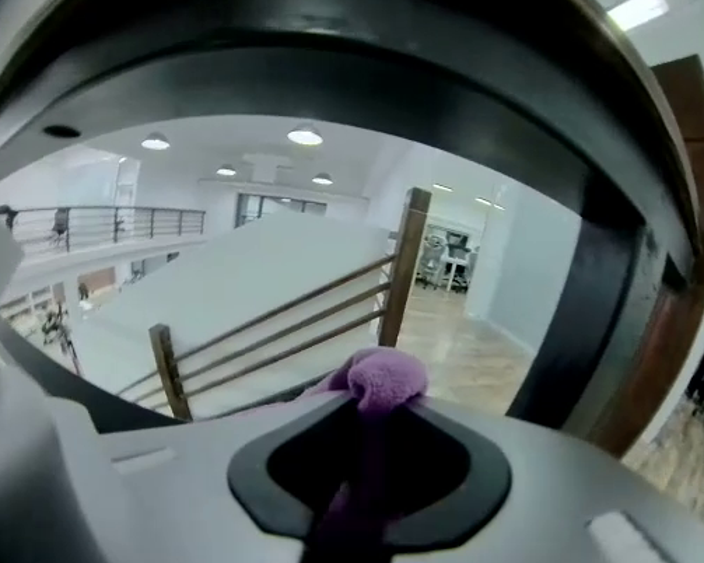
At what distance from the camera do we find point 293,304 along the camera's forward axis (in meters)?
1.53

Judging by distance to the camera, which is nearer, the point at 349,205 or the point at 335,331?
the point at 335,331

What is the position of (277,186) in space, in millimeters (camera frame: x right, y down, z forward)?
(-2650, -3334, 7015)

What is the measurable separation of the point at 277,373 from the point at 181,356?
3.192 feet

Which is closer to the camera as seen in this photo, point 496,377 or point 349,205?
point 496,377

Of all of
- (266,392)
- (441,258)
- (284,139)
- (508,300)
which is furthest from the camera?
(284,139)

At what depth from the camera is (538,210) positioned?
2037mm

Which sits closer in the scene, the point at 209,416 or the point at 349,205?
the point at 209,416

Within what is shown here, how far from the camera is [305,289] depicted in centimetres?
155.0

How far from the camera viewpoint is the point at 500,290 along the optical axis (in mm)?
2604

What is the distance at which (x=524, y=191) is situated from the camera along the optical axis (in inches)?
89.81

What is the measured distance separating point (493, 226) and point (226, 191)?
27.899 feet

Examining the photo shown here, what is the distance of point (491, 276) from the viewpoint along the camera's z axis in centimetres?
265.3

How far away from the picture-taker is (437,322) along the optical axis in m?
2.49

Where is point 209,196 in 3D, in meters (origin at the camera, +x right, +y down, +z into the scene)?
(-5.429, -3.207, 7.012)

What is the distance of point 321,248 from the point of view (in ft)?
4.93

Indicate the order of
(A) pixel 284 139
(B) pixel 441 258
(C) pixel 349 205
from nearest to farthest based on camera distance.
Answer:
1. (B) pixel 441 258
2. (A) pixel 284 139
3. (C) pixel 349 205

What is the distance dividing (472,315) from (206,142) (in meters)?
8.37

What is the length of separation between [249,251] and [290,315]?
0.57 meters

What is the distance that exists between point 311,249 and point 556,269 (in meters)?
2.56

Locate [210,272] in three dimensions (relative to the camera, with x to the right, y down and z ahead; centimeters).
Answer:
(-112.7, -7.9, 153.6)

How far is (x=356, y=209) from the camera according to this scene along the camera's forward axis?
720.3cm

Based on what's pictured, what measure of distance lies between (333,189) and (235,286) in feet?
20.06
